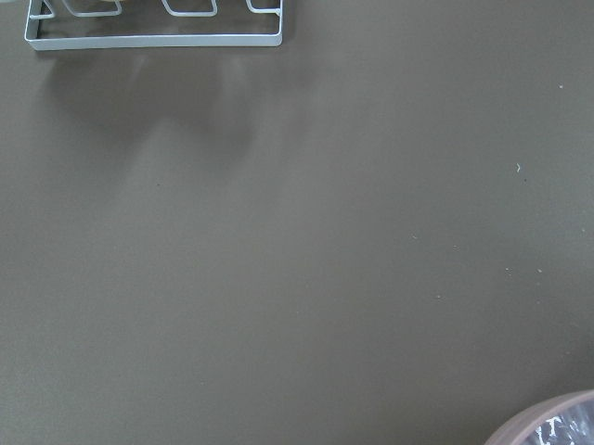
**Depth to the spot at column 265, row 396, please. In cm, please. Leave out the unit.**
31.9

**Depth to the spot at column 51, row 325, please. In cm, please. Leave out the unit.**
33.4

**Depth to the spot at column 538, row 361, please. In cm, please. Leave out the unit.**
32.0

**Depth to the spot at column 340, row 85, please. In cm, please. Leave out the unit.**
37.4

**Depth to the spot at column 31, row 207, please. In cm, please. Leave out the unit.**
35.6

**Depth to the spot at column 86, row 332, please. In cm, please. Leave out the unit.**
33.2

